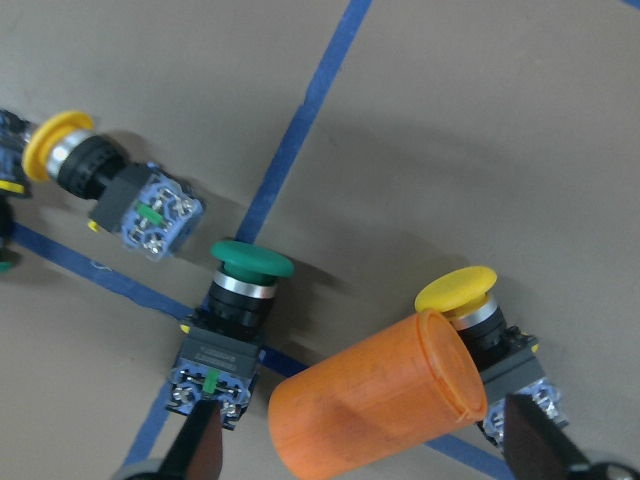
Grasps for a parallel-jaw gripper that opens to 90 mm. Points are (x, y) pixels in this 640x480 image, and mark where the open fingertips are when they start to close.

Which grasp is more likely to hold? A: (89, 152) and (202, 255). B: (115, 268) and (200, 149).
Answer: B

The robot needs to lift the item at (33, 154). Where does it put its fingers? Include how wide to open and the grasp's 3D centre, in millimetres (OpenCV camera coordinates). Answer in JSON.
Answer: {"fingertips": [[98, 239], [163, 143]], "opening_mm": 56, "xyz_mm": [-93, -24, 225]}

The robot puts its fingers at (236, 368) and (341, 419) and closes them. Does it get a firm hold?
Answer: No

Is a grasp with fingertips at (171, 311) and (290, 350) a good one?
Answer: Yes

